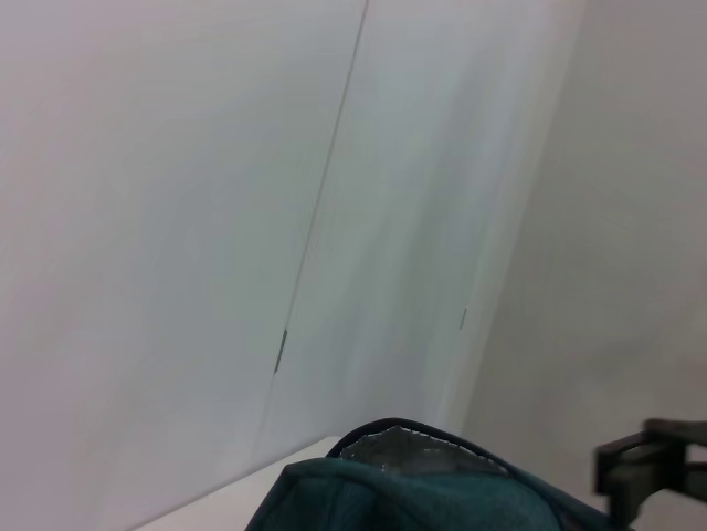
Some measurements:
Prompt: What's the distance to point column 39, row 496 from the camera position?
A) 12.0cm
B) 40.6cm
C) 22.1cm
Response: B

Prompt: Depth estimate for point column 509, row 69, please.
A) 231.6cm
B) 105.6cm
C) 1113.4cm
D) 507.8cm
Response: B

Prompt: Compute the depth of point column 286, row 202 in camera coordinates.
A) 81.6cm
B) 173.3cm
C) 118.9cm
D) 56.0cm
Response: D

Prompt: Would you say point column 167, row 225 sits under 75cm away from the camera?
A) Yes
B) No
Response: A

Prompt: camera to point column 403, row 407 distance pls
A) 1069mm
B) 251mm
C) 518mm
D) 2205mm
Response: A

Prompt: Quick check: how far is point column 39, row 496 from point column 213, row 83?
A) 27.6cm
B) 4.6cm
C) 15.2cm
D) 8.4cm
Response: A

